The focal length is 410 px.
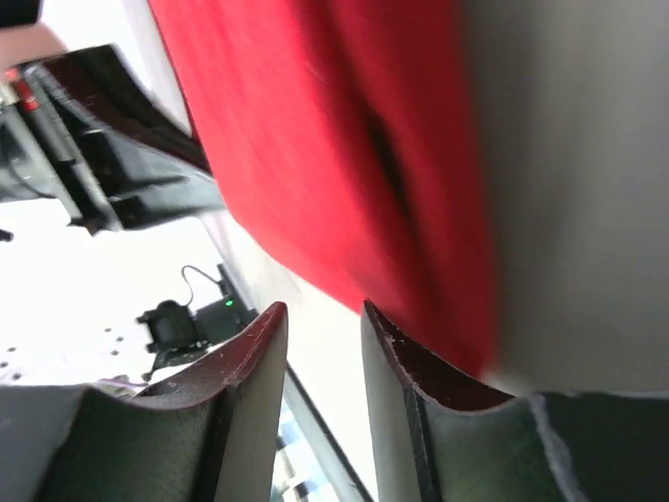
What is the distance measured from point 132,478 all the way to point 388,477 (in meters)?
0.069

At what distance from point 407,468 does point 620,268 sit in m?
0.051

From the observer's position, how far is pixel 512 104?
76 mm

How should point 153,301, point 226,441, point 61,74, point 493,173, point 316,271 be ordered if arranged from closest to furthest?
point 226,441, point 493,173, point 316,271, point 61,74, point 153,301

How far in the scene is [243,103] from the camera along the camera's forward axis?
0.152 metres

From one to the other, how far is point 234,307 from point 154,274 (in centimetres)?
35.8

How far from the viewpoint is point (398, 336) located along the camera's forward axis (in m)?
0.108

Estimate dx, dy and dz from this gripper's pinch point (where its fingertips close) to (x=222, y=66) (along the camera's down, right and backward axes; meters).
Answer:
(-0.091, -0.039, -0.004)

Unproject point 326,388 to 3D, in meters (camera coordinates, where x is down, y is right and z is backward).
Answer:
(0.107, -0.006, -0.327)

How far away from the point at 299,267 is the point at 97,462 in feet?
0.511

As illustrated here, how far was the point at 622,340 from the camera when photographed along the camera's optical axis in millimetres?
75

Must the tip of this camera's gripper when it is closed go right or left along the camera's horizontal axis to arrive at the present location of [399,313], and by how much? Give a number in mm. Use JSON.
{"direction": "right", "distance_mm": 24}

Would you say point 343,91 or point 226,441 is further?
point 343,91

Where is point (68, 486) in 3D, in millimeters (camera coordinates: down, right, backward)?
(18, -20, -31)

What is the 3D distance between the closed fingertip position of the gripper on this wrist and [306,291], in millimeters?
114

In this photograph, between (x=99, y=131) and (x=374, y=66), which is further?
(x=99, y=131)

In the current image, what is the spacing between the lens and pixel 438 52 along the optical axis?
0.277ft

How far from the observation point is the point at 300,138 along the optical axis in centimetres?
12.7

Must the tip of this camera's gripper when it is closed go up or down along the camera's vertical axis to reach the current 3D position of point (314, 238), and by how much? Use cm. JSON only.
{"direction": "up", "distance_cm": 2.6}

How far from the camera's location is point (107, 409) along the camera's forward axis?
3.6cm

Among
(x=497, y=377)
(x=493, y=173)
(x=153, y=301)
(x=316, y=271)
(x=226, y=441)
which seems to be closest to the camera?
(x=226, y=441)

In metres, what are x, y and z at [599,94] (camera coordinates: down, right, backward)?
(-0.024, 0.040, -0.061)

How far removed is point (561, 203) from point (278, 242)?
0.139 metres

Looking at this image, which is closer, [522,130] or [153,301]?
[522,130]

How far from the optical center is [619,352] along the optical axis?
0.076 metres

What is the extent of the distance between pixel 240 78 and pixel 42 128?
0.154 metres

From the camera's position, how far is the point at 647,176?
60mm
